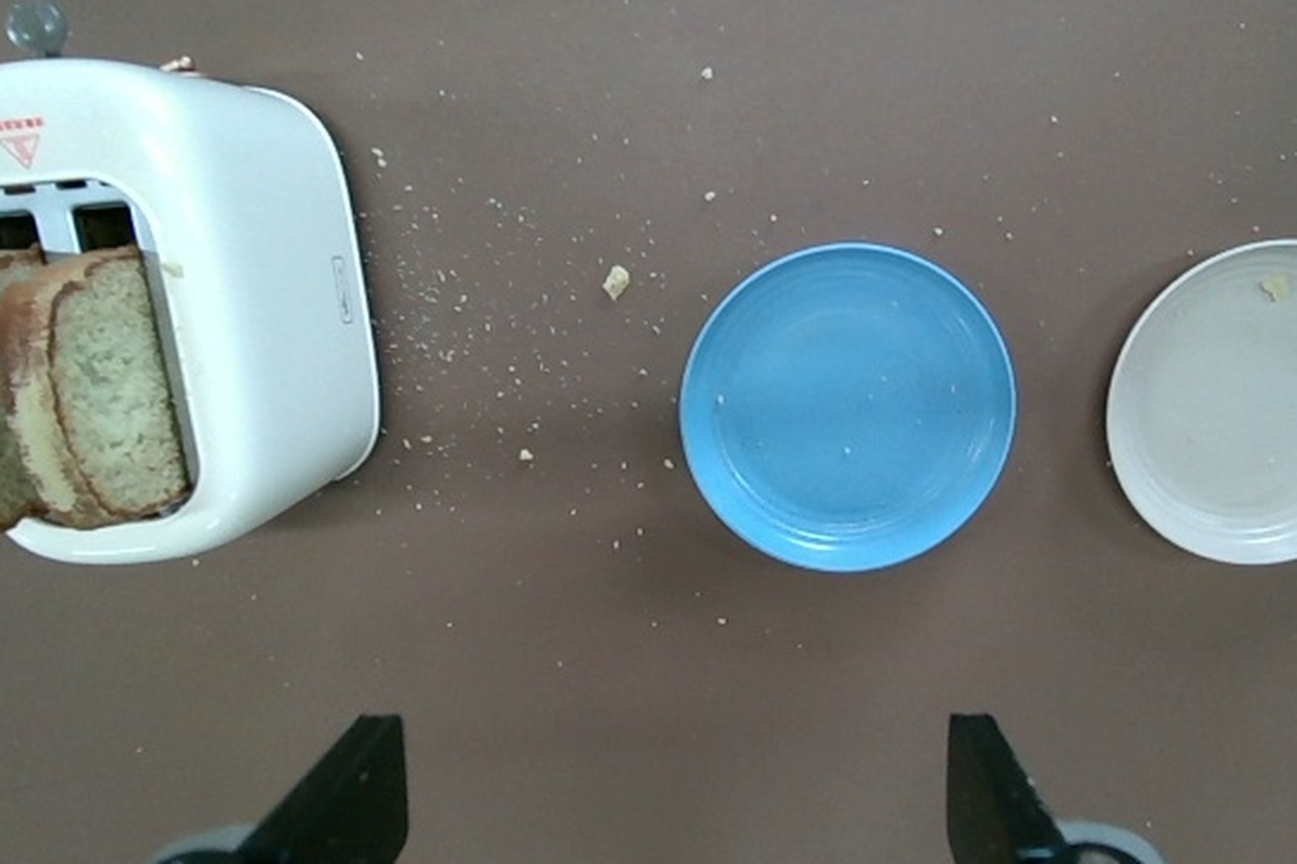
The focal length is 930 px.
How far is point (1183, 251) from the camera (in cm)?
54.8
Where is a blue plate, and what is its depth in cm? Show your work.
Location: (850, 389)
Edge pixels: (730, 525), (965, 289)
Size in the image = sqrt((965 - 730)**2 + (525 - 289)**2) = 333 px
Actual size ~ 19.7 cm
Depth = focal length * actual size / size in the image = 930 * 19.7 / 333 = 55.0 cm
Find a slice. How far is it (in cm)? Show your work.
Location: (77, 339)
Edge pixels: (58, 261), (114, 522)
Size in the image = sqrt((114 - 58)**2 + (522 - 261)**2) = 267 px
Actual size ~ 10.3 cm
Depth = focal length * actual size / size in the image = 930 * 10.3 / 267 = 35.9 cm
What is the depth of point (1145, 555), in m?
0.584
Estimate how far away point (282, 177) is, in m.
0.453
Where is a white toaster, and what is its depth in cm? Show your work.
Location: (94, 151)
Edge pixels: (139, 68), (207, 549)
Size in the image = sqrt((207 - 139)**2 + (549 - 68)**2) = 486 px
Actual size ~ 21.1 cm
Depth = focal length * actual size / size in the image = 930 * 21.1 / 486 = 40.4 cm
